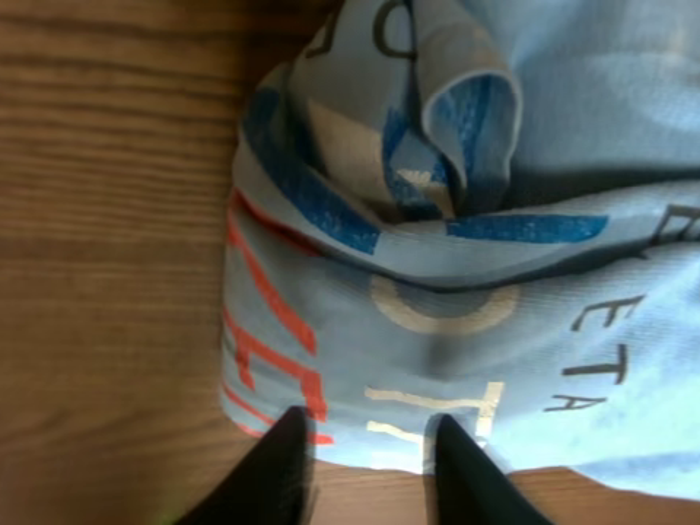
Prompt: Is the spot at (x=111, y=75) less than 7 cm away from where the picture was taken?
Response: no

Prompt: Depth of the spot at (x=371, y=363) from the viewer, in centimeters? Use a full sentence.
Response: The distance from the camera to the spot at (x=371, y=363) is 10.6 cm.

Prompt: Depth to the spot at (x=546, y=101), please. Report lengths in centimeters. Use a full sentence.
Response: The depth of the spot at (x=546, y=101) is 9.5 cm.

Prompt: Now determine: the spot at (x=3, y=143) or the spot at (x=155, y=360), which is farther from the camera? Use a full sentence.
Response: Measured from the camera, the farther of the spot at (x=3, y=143) and the spot at (x=155, y=360) is the spot at (x=155, y=360).

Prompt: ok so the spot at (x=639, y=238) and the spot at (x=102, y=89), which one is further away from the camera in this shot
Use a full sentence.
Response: In this photo, of the spot at (x=639, y=238) and the spot at (x=102, y=89), the more distant one is the spot at (x=102, y=89).

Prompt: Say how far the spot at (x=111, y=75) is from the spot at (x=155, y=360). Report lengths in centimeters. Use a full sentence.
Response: A straight line from the spot at (x=111, y=75) to the spot at (x=155, y=360) would be 11.4 cm long.

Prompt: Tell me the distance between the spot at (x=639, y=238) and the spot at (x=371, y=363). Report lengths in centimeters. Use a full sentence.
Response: The segment joining the spot at (x=639, y=238) and the spot at (x=371, y=363) has a length of 6.0 cm.

